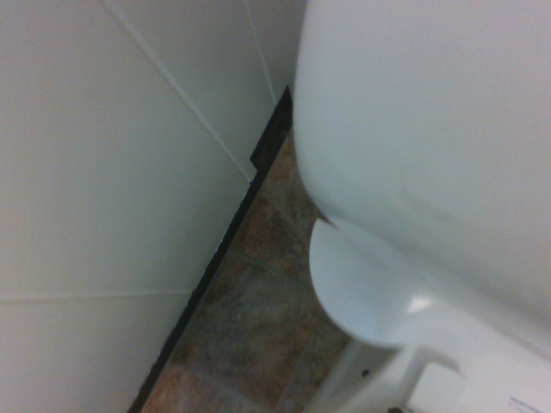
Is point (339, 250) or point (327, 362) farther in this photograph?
point (327, 362)

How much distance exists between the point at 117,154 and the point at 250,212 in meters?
0.427

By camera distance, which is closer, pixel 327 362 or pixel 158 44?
pixel 158 44

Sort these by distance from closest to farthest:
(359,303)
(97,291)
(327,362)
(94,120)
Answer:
(359,303) → (94,120) → (97,291) → (327,362)

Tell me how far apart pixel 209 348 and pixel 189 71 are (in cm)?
50.2

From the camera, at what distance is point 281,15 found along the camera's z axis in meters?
0.490

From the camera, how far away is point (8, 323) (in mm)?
321

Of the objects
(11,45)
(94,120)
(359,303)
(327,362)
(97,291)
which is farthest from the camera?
(327,362)

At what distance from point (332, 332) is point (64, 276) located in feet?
1.584

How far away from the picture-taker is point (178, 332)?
732 millimetres

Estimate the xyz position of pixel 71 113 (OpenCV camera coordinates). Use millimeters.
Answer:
(-108, -47, 278)

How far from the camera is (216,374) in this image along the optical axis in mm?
767

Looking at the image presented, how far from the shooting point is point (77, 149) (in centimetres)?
29.8

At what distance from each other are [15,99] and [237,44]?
226mm

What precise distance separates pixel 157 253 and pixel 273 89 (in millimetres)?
220

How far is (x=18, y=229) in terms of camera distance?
28.5cm

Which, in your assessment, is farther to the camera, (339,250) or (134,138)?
(134,138)

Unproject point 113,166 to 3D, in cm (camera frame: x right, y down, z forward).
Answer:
(-10.7, -2.3, 34.3)

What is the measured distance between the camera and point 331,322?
0.761 m

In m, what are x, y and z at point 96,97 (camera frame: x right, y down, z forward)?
(-0.099, -0.058, 0.291)

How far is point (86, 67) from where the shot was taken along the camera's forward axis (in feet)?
0.886

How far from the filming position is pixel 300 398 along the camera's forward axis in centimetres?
75.1
